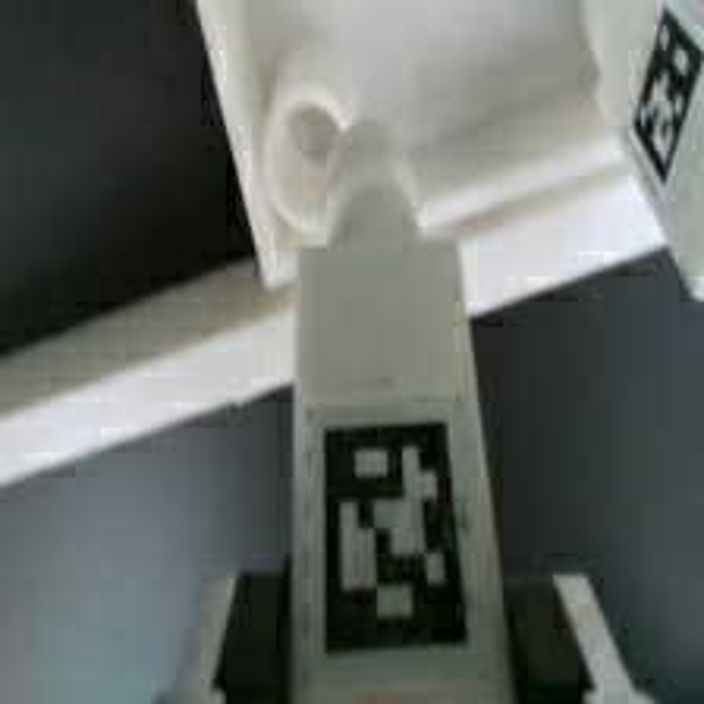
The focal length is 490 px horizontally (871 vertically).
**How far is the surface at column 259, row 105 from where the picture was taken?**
about 7.3 in

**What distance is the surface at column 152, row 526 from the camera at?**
about 11.0 in

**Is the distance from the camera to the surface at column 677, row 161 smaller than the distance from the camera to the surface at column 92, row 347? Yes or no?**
yes

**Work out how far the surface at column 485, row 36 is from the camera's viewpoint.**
about 7.3 in

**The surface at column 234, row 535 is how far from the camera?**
about 11.1 in

